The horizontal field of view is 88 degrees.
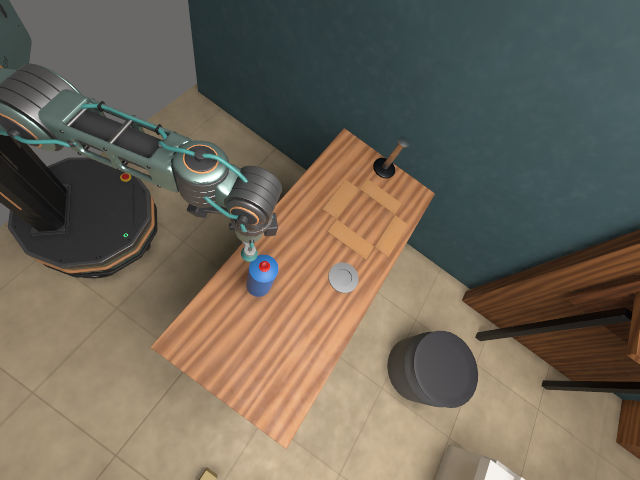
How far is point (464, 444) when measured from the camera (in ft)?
5.87

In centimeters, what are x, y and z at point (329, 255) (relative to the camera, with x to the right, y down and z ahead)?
(3.1, 5.1, 107.8)

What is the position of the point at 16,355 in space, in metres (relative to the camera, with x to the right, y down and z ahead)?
(-1.336, 0.508, 1.452)

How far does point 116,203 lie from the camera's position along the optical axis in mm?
1550

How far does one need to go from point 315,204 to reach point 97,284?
1243mm

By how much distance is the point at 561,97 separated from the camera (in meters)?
1.09

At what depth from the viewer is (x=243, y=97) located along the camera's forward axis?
199.3cm

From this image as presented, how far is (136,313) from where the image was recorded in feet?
5.35

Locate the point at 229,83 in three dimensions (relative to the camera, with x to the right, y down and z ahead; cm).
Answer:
(-54.0, -93.4, 196.8)

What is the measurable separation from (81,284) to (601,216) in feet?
7.65

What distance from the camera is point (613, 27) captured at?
2.970 feet

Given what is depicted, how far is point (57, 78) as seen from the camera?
18.14 inches

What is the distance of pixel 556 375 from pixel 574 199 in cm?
135.9

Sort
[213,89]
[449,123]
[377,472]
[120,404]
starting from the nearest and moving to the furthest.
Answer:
[449,123] < [120,404] < [377,472] < [213,89]

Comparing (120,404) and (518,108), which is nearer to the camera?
(518,108)

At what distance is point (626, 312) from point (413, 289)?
98.8cm

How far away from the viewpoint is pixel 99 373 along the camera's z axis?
1.50m

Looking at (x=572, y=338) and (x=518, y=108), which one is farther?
(x=572, y=338)

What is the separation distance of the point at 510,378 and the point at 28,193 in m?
2.56

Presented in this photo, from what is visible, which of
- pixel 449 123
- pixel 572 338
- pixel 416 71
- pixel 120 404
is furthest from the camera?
pixel 572 338

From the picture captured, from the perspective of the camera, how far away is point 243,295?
963 mm

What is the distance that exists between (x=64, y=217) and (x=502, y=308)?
2.30 metres

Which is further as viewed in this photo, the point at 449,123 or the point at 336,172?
the point at 449,123
